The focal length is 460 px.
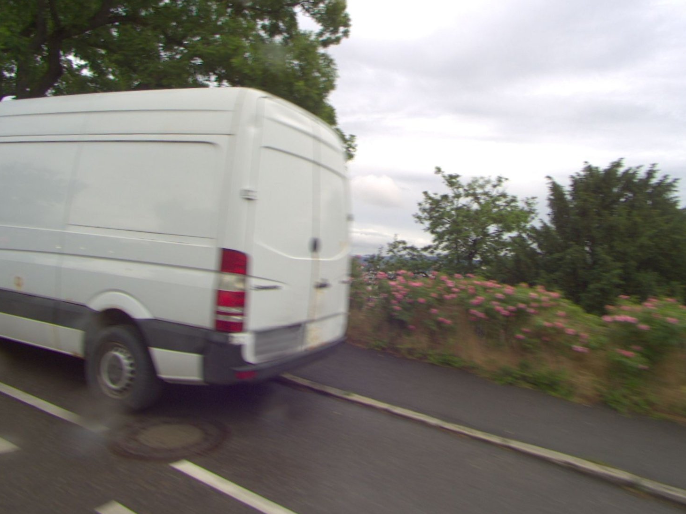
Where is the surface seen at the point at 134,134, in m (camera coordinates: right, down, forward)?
(-1.70, -0.97, 3.91)

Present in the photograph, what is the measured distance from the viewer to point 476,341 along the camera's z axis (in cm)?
667

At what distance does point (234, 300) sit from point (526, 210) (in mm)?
22539

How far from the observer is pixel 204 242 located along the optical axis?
347 cm

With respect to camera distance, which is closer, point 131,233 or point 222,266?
point 222,266

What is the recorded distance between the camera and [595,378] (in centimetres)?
537

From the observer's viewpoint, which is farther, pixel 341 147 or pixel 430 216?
pixel 430 216

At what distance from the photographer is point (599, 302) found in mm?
10978

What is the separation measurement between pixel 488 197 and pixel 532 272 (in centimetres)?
1180

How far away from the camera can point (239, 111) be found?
3510 mm

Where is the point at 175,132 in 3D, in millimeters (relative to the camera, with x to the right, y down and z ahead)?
(-1312, -945, 3746)

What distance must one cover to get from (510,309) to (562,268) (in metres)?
6.89

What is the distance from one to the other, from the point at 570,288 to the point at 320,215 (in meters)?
9.85

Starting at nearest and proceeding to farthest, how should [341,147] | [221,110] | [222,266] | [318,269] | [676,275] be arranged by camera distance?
[222,266]
[221,110]
[318,269]
[341,147]
[676,275]

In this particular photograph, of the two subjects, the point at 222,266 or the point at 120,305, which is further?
the point at 120,305

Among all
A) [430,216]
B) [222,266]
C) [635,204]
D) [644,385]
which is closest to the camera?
[222,266]

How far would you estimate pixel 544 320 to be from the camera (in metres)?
5.95

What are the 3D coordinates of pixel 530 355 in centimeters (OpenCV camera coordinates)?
(246, 124, 593)

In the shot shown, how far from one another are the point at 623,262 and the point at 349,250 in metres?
9.50

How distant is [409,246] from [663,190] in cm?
1493

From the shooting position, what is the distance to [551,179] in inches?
541

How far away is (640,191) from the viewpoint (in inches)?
502

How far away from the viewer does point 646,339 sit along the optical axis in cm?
527
